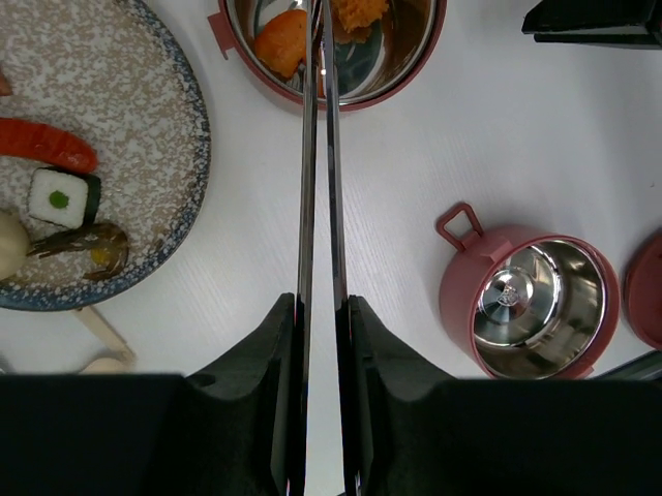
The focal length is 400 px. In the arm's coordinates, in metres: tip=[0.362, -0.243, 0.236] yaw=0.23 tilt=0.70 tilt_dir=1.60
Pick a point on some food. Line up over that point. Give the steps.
Food: pixel (24, 138)
Spot straight below the gripper: (288, 229)
Error right in the image ≈ -0.197 m
Error up in the image ≈ 0.071 m
Image right, in the arm's axes = (cos(yaw), sin(yaw)) = (cos(0.23), sin(0.23)) = (0.974, 0.228)
Image up, in the arm's axes = (-sin(yaw), cos(yaw)) = (-0.228, 0.974)
Move = error right × image right + error up × image up = -0.197 × (0.974, 0.228) + 0.071 × (-0.228, 0.974) = (-0.208, 0.024) m
Target = tip + move = (0.362, -0.243) + (-0.208, 0.024) = (0.154, -0.219) m
Length of the move = √((-0.208)² + 0.024²) = 0.209 m
Lined up before moving (within 0.02 m)? 0.209 ≥ 0.02, so no
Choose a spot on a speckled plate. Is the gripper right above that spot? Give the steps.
Speckled plate: pixel (95, 69)
Spot straight below the gripper: (288, 229)
Error right in the image ≈ -0.152 m
Error up in the image ≈ 0.127 m
Image right, in the arm's axes = (cos(yaw), sin(yaw)) = (cos(0.23), sin(0.23)) = (0.974, 0.228)
Image up, in the arm's axes = (-sin(yaw), cos(yaw)) = (-0.228, 0.974)
Move = error right × image right + error up × image up = -0.152 × (0.974, 0.228) + 0.127 × (-0.228, 0.974) = (-0.177, 0.089) m
Target = tip + move = (0.362, -0.243) + (-0.177, 0.089) = (0.185, -0.154) m
Length of the move = √((-0.177)² + 0.089²) = 0.198 m
Lined up (within 0.02 m)? 0.198 ≥ 0.02, so no
